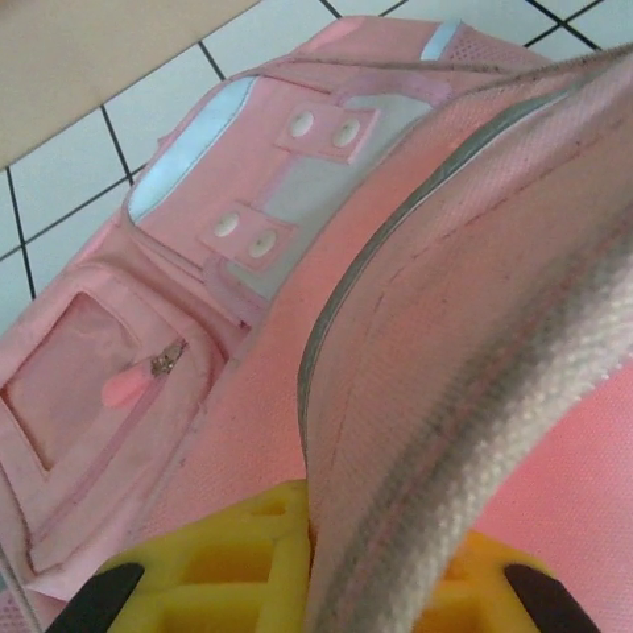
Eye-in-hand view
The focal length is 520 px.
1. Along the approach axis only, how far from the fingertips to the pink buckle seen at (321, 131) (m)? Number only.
0.190
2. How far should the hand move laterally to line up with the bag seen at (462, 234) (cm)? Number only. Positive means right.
2.0
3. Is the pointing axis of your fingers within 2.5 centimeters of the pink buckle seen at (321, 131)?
no
